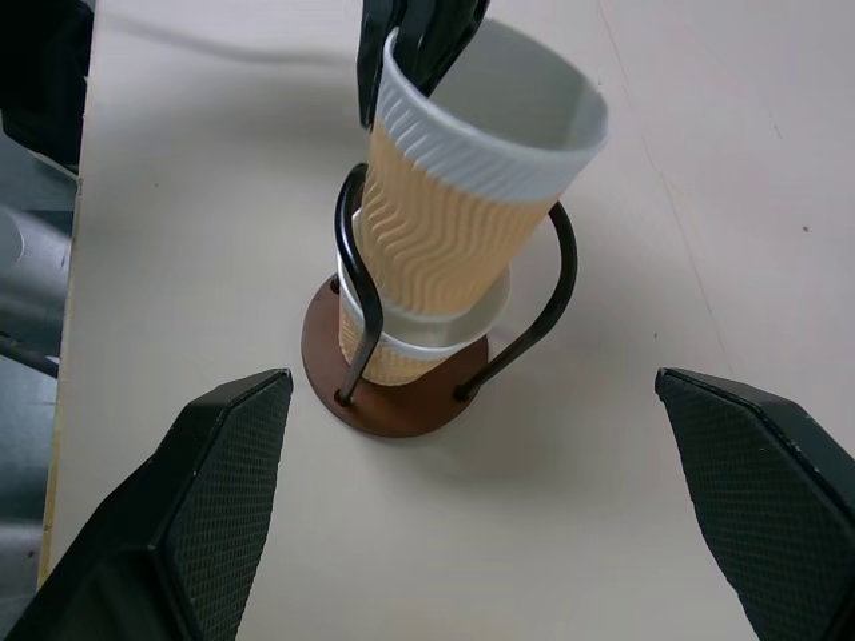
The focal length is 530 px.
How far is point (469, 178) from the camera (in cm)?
13.2
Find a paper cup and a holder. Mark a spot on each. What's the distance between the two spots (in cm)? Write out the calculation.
Paper cup: at (470, 163), depth ≈ 12.8 cm
Holder: at (417, 407), depth ≈ 28.0 cm
Offset across the image ≈ 8.6 cm
Depth offset = 28.0 - 12.8 = 15.2 cm
Straight-line distance = √(offset across the image² + depth offset²) = √(8.6² + 15.2²) = 17.5 cm
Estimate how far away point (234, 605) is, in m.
0.073
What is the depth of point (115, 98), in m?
0.315
